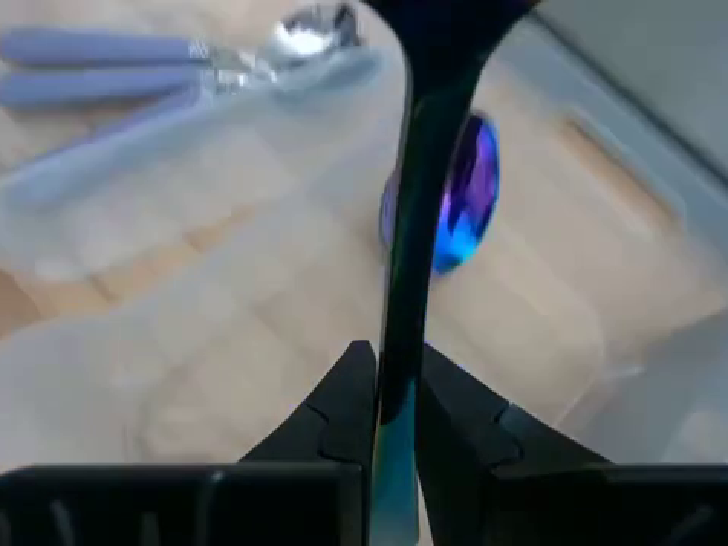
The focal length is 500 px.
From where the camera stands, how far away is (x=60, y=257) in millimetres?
191

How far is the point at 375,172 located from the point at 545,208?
0.266ft

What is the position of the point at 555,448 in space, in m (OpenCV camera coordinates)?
(0.024, 0.022, 0.062)

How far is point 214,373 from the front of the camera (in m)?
0.186

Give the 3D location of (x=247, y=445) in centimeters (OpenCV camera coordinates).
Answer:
(-4.3, 6.3, 17.9)

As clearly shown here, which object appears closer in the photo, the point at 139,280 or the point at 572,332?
the point at 139,280

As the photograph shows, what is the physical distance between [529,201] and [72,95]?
0.208 m

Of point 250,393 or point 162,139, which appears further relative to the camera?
point 162,139

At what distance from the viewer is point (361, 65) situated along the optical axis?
218mm

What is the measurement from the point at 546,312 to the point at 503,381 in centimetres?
3.7

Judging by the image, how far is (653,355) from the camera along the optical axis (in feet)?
0.706

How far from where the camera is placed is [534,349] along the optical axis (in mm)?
208

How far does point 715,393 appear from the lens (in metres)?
0.213

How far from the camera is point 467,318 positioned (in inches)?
8.20

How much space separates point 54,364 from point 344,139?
0.150 meters

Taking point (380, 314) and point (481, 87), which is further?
point (481, 87)

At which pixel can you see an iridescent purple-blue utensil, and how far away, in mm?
(470, 193), 183 mm

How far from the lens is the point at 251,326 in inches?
7.62
